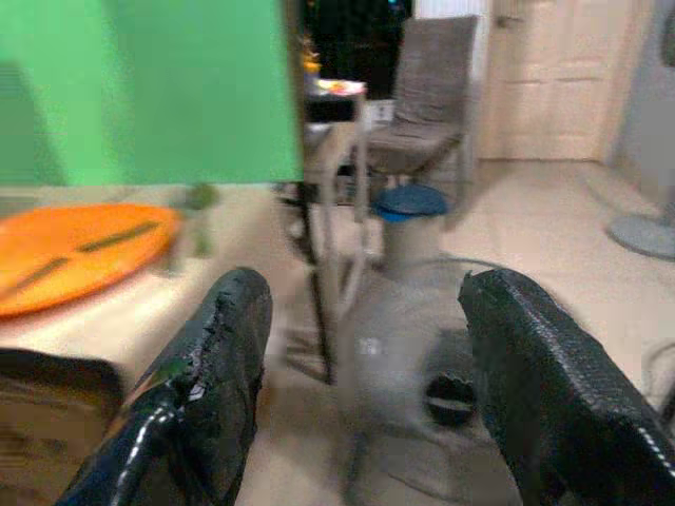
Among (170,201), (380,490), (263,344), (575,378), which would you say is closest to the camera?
(575,378)

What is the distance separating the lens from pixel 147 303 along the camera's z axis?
0.371m

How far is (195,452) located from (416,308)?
72.9 cm

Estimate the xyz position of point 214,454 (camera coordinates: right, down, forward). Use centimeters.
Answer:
(-1.9, 3.1, 6.4)

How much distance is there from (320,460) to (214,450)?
0.999 metres

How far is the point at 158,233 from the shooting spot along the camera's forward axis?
17.90 inches

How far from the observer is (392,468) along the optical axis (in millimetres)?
913

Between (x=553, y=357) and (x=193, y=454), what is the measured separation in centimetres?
5.5

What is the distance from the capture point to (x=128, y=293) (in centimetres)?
38.4

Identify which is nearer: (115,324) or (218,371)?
(218,371)

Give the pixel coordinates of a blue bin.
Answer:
[413,202]

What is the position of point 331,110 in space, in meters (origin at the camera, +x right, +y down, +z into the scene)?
(-0.015, -0.305, 0.940)

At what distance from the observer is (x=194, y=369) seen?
0.063 metres

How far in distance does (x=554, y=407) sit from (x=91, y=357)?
0.336 metres

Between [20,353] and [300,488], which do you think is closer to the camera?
[20,353]

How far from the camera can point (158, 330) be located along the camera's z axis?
352mm

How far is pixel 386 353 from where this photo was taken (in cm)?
78.1

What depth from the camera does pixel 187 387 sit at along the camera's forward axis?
0.061 meters

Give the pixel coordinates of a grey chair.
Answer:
[428, 85]
